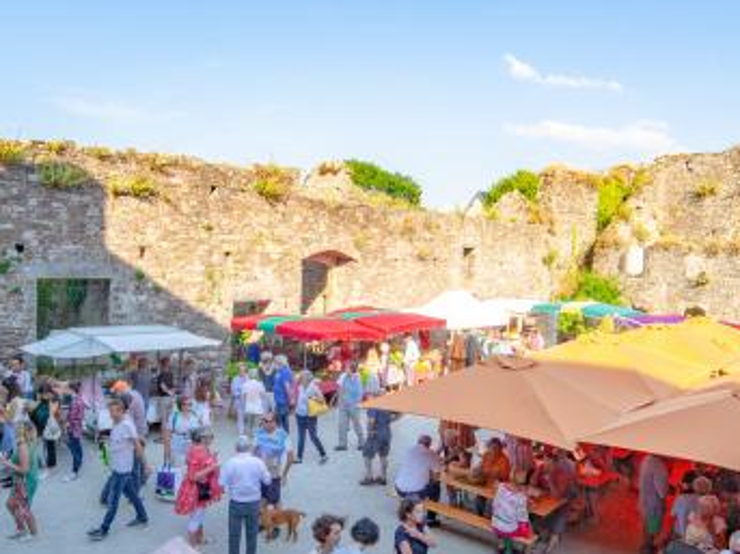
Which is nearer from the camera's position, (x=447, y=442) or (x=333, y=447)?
(x=447, y=442)

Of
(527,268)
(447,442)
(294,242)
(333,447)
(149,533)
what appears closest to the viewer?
(149,533)

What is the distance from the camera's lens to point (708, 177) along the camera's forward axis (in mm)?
26960

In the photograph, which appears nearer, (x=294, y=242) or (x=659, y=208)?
(x=294, y=242)

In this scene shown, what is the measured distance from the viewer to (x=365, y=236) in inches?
696

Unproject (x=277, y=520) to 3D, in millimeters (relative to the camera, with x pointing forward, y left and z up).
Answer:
(7638, 1038, -2698)

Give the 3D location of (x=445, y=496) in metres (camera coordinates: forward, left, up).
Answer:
(8.44, -0.90, -2.66)

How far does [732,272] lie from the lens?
71.3ft

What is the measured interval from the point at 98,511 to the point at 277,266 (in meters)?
8.09

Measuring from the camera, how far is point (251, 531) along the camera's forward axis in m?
6.70

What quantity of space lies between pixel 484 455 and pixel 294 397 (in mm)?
3841

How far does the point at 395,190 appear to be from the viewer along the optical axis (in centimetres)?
5656

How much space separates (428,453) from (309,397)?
9.75 ft

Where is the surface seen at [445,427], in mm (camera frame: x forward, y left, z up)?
(9446, -1003, -2043)

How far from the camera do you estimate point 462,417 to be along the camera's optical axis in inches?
291

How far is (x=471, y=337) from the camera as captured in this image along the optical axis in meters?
17.5

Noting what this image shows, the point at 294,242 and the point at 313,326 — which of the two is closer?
the point at 313,326

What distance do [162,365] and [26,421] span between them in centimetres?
435

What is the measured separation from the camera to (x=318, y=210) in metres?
16.5

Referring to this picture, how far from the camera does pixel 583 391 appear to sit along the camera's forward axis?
26.5 feet

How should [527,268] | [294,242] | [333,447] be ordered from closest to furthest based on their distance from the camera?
[333,447] < [294,242] < [527,268]

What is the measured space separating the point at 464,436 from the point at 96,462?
5.40 m

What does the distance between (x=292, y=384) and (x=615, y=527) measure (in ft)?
17.1
